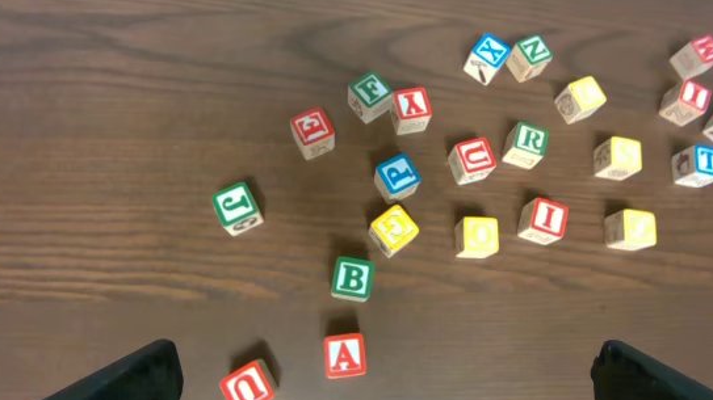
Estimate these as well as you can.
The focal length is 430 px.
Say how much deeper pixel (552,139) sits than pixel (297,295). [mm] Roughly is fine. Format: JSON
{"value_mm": 57}
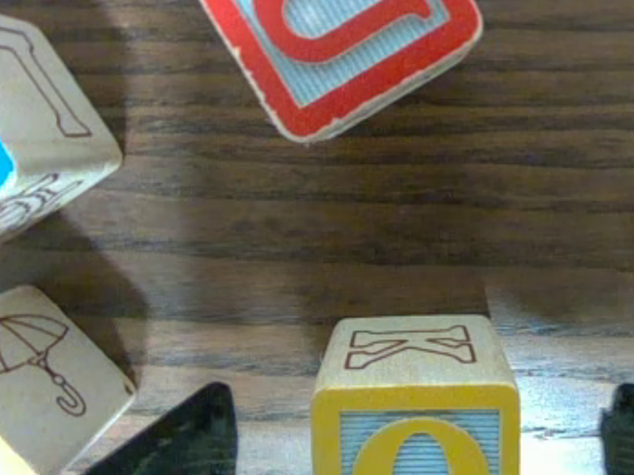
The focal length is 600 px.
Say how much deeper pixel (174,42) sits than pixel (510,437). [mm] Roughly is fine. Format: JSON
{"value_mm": 27}
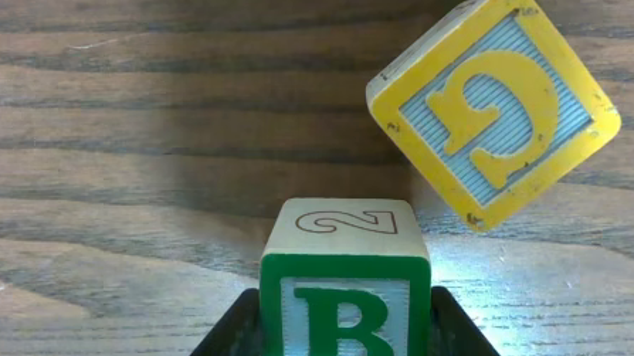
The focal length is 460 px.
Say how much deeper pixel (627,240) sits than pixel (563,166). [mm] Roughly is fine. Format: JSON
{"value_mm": 34}
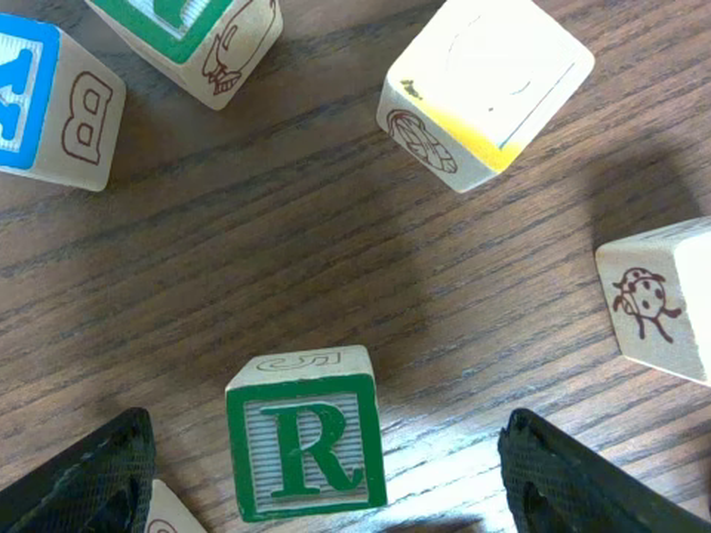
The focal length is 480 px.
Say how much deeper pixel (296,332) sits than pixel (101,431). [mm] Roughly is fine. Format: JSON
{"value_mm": 44}
